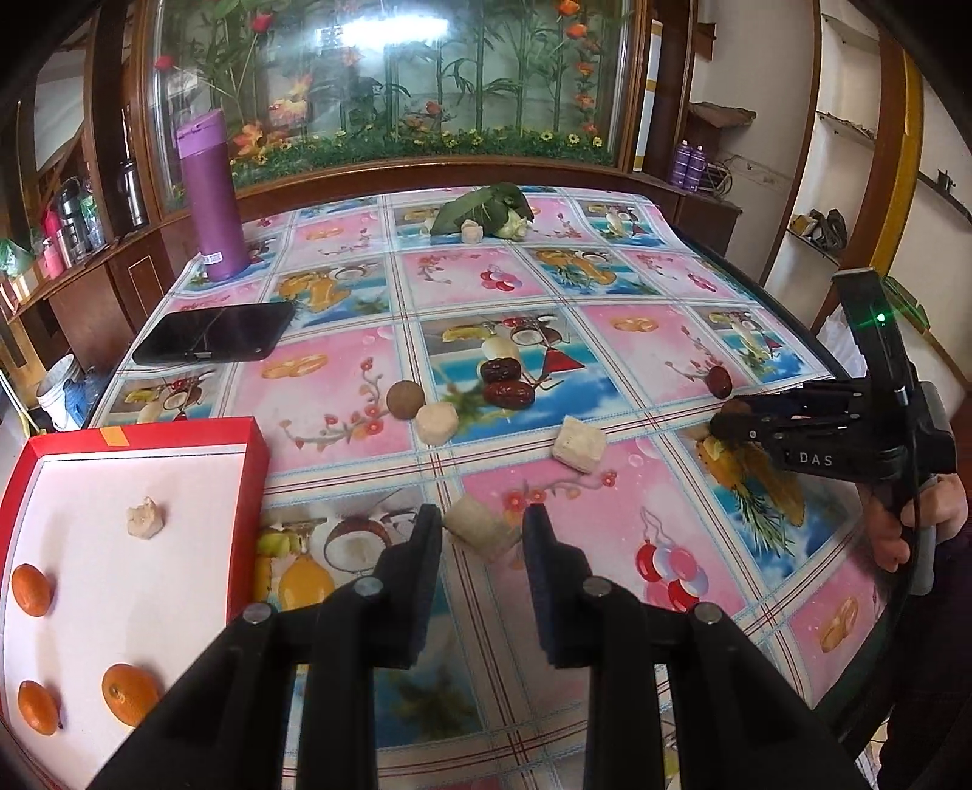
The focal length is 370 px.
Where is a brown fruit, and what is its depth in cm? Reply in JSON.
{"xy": [405, 398], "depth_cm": 21.4}
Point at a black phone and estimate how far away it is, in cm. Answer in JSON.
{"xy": [216, 340], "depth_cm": 25.6}
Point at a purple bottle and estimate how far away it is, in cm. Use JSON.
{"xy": [209, 194], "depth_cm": 28.8}
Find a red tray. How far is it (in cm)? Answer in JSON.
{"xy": [249, 479], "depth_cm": 16.0}
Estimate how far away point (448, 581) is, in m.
0.158
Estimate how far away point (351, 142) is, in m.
0.960
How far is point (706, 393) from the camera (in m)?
0.258
